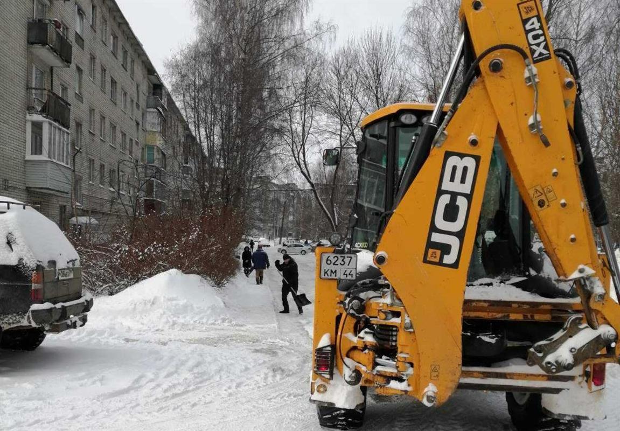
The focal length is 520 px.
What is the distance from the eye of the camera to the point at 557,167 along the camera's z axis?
356 cm

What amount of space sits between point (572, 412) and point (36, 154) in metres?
22.3

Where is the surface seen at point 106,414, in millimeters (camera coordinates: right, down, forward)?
(-2032, 1986, 5203)

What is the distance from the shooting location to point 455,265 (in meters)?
3.57

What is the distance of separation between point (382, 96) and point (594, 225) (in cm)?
2022

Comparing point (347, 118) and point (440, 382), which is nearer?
point (440, 382)

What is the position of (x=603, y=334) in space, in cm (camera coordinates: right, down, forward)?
(195, 79, 347)

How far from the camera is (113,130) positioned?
32.9 metres

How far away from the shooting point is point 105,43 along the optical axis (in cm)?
3117

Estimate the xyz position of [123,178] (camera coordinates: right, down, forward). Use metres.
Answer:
(-12.02, -2.37, 33.53)

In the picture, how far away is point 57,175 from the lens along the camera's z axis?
70.7 feet

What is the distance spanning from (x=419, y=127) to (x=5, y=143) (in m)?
19.3

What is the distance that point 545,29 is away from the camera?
144 inches

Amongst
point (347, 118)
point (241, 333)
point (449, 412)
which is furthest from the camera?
point (347, 118)

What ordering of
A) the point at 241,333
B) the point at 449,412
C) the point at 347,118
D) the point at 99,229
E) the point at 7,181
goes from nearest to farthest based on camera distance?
the point at 449,412 < the point at 241,333 < the point at 99,229 < the point at 7,181 < the point at 347,118

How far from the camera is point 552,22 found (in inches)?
739

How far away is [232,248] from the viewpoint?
18359mm

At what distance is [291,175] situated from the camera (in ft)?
88.3

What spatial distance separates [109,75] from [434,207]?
3246cm

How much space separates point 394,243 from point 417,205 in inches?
12.4

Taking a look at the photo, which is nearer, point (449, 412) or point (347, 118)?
point (449, 412)

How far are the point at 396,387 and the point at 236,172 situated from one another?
1913cm

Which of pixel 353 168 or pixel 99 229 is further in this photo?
pixel 99 229
